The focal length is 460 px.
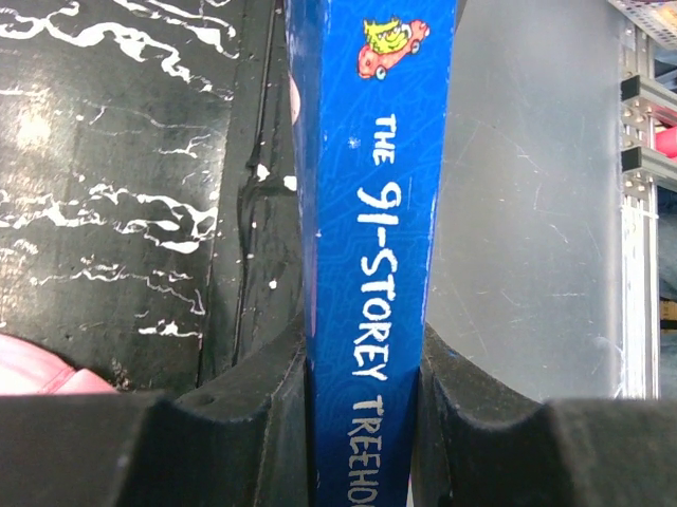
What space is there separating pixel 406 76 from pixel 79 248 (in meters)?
0.325

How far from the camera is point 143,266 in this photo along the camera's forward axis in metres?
0.349

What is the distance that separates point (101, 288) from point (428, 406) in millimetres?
326

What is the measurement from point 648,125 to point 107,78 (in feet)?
2.281

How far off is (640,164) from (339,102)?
0.677 metres

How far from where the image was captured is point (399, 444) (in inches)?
3.90

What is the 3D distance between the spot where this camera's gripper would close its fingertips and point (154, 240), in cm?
25.4

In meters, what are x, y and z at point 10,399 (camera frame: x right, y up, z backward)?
(-0.024, -0.011, -0.035)

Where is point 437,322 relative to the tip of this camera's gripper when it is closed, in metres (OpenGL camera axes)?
(0.092, -0.051, -0.307)

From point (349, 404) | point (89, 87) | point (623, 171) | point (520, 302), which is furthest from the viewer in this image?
point (623, 171)

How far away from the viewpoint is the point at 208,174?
14.83 inches

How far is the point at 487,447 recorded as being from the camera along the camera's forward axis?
46 millimetres

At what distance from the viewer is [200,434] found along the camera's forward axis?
0.142 feet

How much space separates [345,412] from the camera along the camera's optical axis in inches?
3.76

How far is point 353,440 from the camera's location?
0.098 meters

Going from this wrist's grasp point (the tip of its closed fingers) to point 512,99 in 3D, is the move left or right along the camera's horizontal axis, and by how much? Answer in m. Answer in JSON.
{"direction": "right", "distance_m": 0.202}

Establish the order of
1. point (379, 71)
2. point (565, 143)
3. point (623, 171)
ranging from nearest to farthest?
1. point (379, 71)
2. point (565, 143)
3. point (623, 171)

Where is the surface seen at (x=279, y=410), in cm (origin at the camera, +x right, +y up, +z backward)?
(-0.8, -2.3, -6.7)

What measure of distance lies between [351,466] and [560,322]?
0.509 m

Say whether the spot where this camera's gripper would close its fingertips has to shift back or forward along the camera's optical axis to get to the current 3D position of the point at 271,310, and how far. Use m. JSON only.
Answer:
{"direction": "forward", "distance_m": 0.240}

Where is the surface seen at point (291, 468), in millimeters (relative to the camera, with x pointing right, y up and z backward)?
(-7, -34, -73)

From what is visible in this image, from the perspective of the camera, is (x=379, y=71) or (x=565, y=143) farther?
(x=565, y=143)

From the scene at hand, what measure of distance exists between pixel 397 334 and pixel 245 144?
337mm

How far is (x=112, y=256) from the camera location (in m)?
0.342

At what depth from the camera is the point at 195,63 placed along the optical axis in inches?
15.02

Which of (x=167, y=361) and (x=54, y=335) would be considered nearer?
(x=54, y=335)

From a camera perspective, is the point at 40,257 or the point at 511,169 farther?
the point at 511,169
